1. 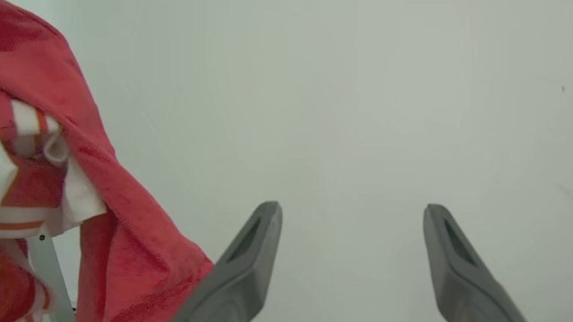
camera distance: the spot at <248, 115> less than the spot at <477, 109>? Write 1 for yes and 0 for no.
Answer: 0
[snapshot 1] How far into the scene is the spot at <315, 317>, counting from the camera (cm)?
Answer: Depth: 75.2 cm.
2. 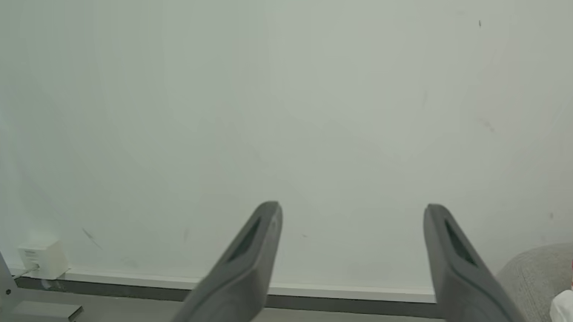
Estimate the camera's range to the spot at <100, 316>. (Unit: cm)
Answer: Roughly 91.9 cm.
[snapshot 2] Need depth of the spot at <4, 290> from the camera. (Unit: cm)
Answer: About 86.5 cm.
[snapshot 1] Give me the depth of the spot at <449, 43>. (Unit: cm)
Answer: About 53.3 cm from the camera.
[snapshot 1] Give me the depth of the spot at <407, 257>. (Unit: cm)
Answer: Maybe 63.2 cm.
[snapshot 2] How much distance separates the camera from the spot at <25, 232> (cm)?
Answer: Its depth is about 100.6 cm.
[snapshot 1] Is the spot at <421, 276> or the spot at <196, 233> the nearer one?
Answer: I'd say the spot at <421, 276>.
